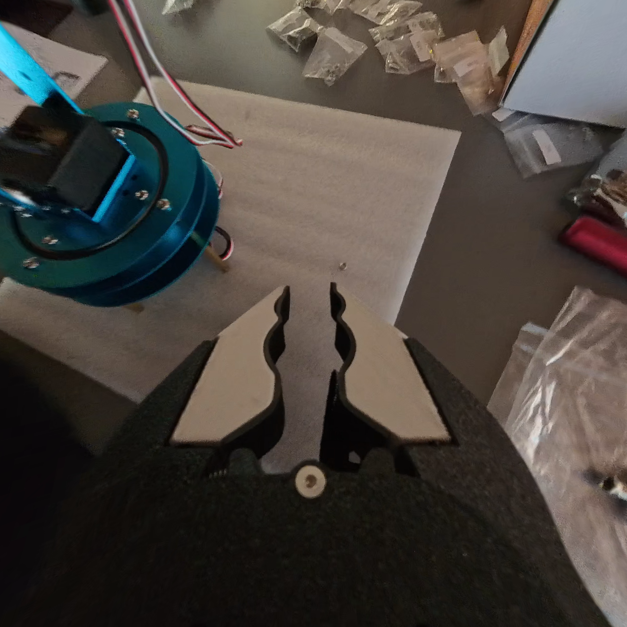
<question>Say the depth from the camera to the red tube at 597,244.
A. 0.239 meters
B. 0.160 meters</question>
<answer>B</answer>
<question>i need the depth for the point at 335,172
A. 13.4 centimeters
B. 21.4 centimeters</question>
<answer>B</answer>
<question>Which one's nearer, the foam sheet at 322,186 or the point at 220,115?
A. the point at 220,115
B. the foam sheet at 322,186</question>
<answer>B</answer>
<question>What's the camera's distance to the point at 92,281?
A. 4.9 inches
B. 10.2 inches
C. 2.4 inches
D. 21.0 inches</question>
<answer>A</answer>
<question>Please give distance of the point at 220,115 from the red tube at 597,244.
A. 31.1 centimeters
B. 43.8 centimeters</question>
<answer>A</answer>
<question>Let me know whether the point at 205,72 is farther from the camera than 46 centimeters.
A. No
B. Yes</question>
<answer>A</answer>
